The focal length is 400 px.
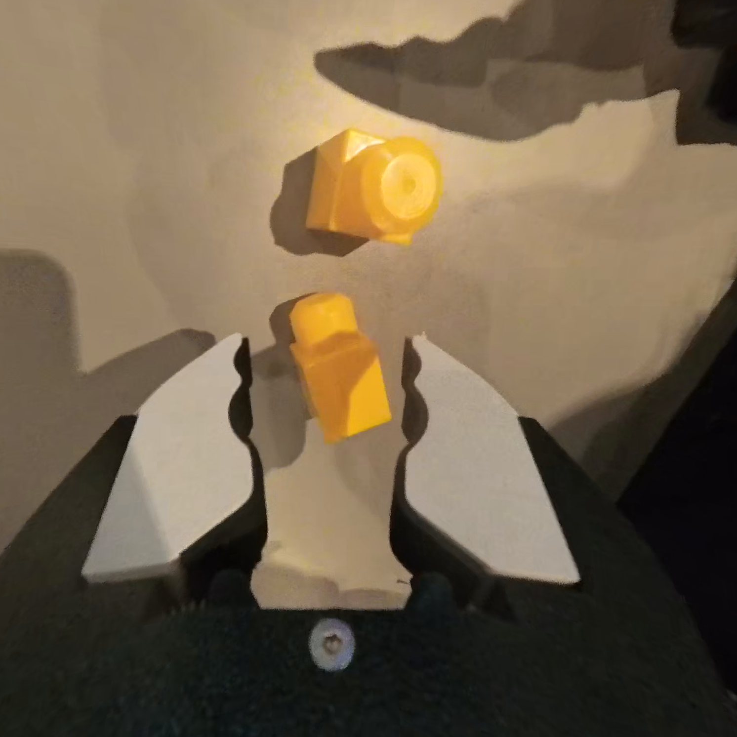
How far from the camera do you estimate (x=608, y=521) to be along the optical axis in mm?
74

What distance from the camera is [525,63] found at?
17.6 cm

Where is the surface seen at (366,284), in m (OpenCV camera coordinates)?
(-0.003, -0.039, 0.184)

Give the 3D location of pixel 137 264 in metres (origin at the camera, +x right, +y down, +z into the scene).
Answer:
(-0.092, -0.041, 0.146)

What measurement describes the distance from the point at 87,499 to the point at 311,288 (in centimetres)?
12.6

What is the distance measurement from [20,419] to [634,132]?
1.006 feet

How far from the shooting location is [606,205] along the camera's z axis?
0.22m

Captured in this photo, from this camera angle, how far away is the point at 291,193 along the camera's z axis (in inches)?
6.25

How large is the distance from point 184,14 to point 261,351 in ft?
0.40

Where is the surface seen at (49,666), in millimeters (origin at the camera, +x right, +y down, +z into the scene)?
(-41, 38, 46)

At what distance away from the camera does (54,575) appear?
2.18 inches

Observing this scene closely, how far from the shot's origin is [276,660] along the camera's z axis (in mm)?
47

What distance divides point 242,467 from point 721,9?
17.1cm

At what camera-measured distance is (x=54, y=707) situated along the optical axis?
4.1cm

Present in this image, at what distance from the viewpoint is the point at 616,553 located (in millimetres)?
69

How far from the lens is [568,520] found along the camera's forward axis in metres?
0.07

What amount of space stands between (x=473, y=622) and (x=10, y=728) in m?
0.06

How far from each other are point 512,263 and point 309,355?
11.8 cm
